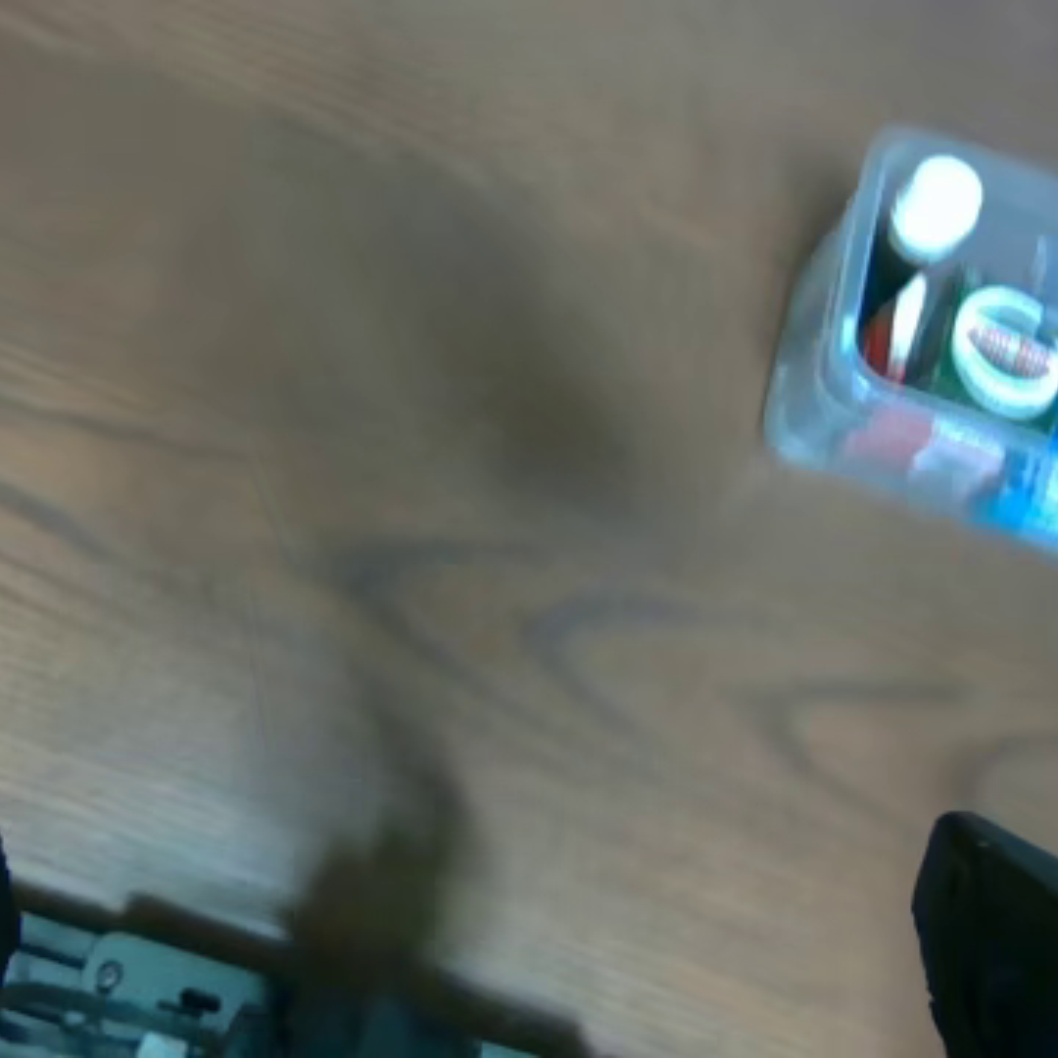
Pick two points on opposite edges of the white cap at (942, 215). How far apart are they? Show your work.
Real span ≈ 3.2 cm
Edges: (905, 189), (968, 233)
Apparent span = sqrt((968 - 905)^2 + (233 - 189)^2) = 77 px
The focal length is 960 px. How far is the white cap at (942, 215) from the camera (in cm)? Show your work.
Depth = focal length * real span / apparent span = 960 * 3.2 / 77 = 39.9 cm
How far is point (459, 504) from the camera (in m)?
0.45
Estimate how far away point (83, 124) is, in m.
0.49
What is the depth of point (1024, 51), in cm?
57.8
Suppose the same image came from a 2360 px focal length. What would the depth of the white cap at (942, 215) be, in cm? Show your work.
Depth = focal length * real span / apparent span = 2360 * 3.2 / 77 = 98.1 cm
